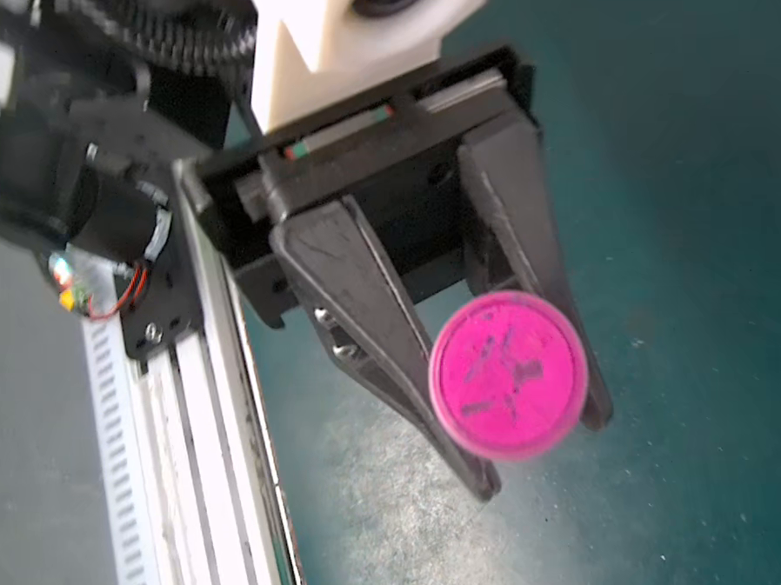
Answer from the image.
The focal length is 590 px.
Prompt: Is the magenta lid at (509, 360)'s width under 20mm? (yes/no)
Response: No

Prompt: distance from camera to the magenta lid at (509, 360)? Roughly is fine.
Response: 12cm

